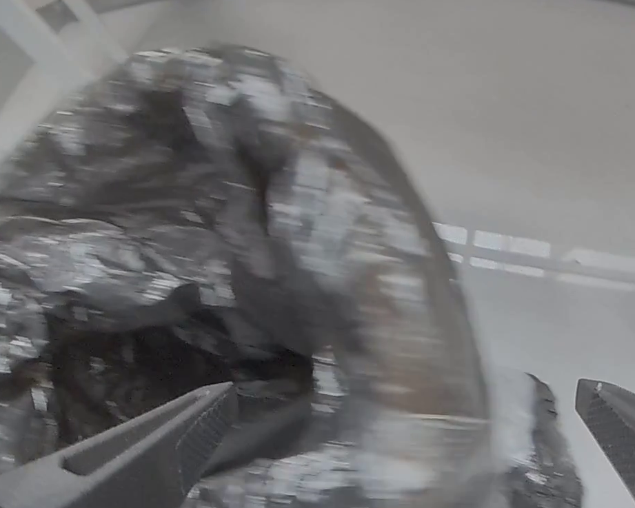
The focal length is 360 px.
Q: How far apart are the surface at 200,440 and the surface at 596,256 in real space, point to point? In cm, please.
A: 33.7 centimetres
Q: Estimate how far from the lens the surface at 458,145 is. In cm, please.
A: 34.6 centimetres
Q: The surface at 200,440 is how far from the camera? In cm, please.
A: 8.3 centimetres
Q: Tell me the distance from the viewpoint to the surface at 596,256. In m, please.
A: 0.264 metres
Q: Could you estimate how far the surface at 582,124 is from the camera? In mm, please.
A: 304 millimetres
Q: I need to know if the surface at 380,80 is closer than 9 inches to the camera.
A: no
